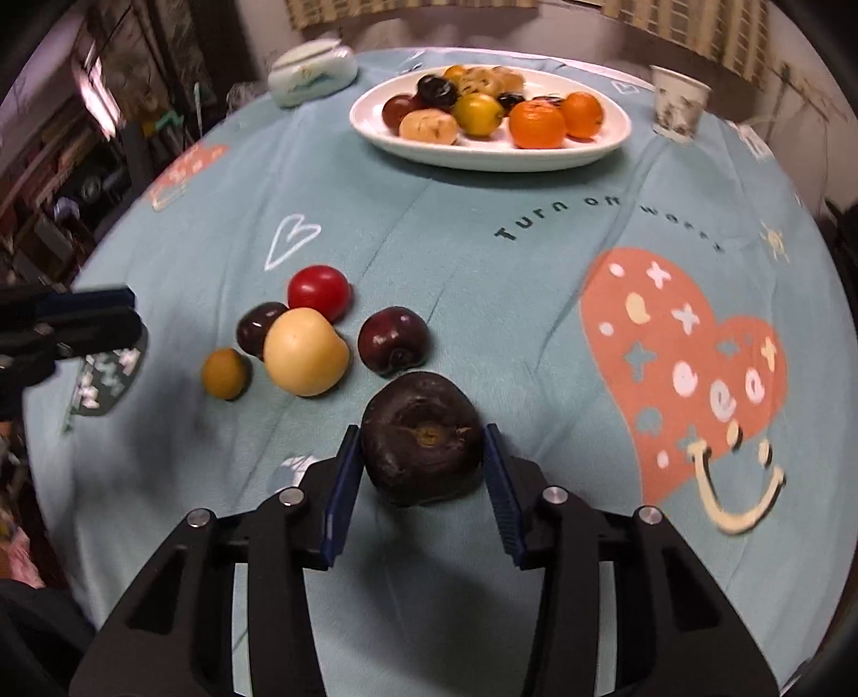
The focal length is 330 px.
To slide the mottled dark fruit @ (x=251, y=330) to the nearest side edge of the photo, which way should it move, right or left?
left
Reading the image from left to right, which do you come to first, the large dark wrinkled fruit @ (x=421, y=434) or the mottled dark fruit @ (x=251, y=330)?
the mottled dark fruit
